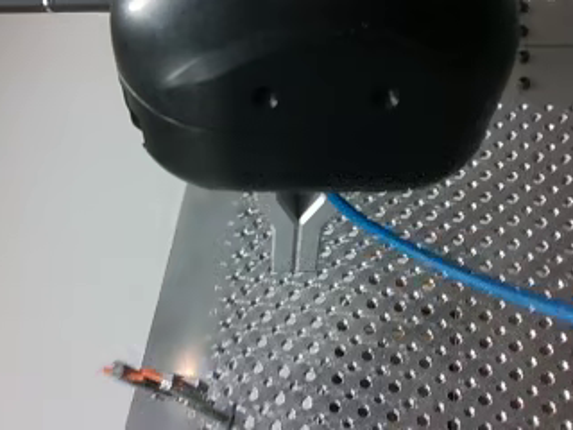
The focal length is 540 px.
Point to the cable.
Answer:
(461, 273)

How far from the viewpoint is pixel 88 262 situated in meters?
0.47

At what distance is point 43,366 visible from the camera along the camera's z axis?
42.9cm

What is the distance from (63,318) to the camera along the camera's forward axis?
1.467ft

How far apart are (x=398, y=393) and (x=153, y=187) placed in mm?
280

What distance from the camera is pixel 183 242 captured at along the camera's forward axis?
1.515 feet

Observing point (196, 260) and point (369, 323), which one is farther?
point (196, 260)

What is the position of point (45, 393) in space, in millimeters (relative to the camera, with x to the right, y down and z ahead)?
(-190, 141, 418)

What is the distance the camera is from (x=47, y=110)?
1.879 ft

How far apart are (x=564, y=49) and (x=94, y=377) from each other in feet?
1.60

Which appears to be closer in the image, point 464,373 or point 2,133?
point 464,373

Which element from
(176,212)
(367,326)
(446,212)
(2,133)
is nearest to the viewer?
(367,326)

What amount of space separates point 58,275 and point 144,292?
3.32 inches

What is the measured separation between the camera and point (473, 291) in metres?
0.41

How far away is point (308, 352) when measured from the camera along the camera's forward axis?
0.41 metres

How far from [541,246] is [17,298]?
43.2 centimetres

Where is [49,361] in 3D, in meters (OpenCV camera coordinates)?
(-0.193, 0.119, 0.430)

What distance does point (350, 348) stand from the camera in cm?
40.3
